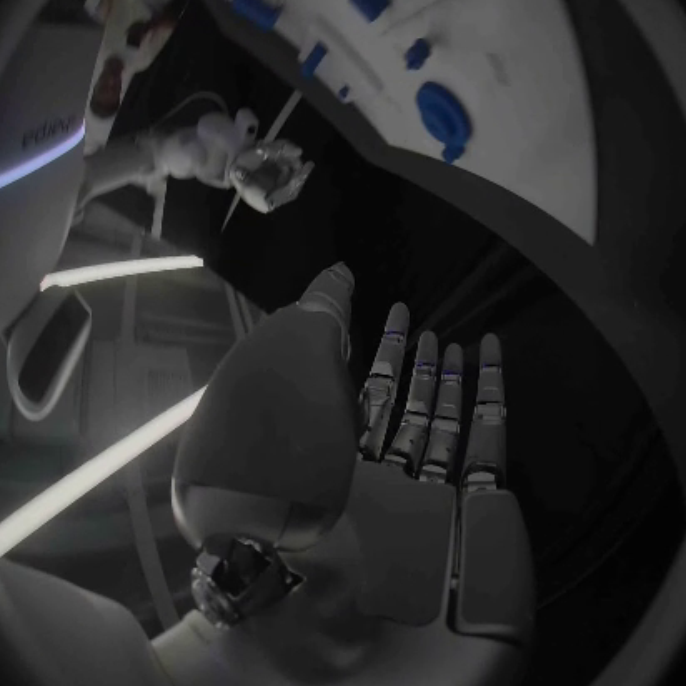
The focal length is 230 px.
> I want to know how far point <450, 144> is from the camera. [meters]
around 0.188 m
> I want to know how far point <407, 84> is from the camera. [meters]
around 0.173 m
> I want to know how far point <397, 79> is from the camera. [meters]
around 0.175 m
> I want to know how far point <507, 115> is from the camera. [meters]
around 0.109 m
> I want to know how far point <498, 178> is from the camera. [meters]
around 0.187 m
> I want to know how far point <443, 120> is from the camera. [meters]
around 0.163 m
